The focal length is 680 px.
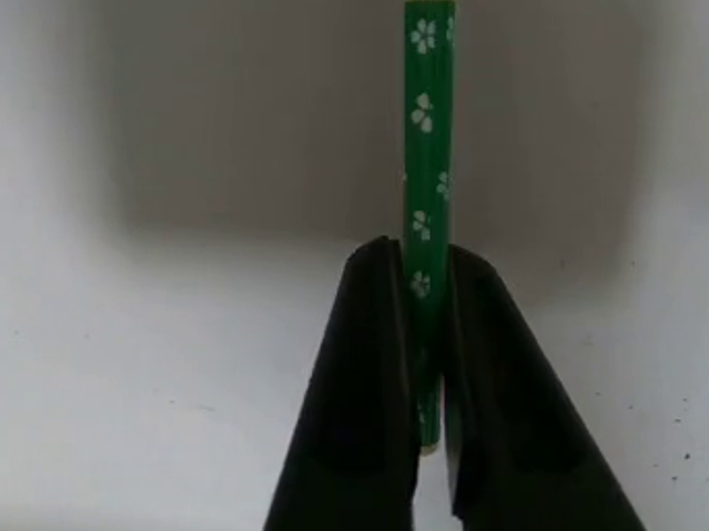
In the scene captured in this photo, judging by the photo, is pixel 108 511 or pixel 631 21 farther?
pixel 108 511

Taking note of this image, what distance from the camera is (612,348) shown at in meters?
0.14

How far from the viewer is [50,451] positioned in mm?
164

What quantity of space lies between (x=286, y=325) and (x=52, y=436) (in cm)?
6.7

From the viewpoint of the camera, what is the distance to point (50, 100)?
0.426 feet

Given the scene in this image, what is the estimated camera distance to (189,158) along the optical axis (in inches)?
5.21

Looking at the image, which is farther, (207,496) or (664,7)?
(207,496)

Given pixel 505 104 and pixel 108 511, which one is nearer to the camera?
pixel 505 104

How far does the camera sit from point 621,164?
0.404 feet

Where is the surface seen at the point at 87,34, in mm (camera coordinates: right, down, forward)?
(-48, -42, 124)

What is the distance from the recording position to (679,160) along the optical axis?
121 mm

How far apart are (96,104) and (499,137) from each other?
7.6 cm

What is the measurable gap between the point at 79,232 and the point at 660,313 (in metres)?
0.12

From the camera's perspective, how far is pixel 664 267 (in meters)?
0.13

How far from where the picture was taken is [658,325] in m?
0.14

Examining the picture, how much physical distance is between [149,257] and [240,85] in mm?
41

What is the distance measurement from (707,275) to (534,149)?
0.144 ft

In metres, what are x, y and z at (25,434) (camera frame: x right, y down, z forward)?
(-0.079, 0.041, 0.162)

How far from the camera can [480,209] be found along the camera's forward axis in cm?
13.1

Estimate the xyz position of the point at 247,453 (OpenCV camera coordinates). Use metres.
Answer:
(-0.026, 0.045, 0.161)
